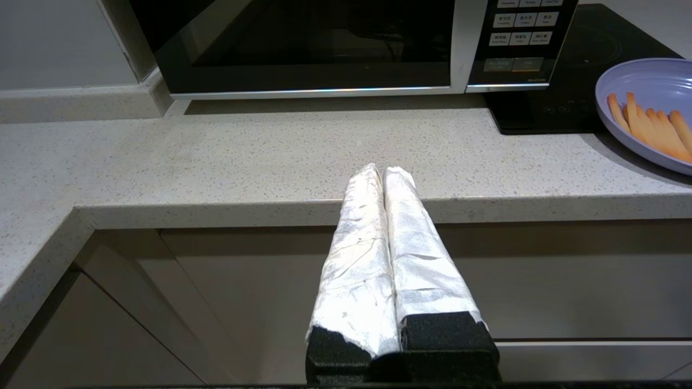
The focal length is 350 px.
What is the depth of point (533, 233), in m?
0.393
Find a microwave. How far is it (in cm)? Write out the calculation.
Position in the image: (241, 49)
Edge pixels: (152, 49), (560, 49)
Size in the image = 560 - 152 = 408 px
Real size ≈ 48.9 cm
Depth = focal length · real size / size in the image = 350 · 48.9 / 408 = 41.9 cm
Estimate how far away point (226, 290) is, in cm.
51.6
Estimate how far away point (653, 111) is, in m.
0.399
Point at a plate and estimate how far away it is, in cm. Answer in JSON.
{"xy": [657, 77], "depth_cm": 43.5}
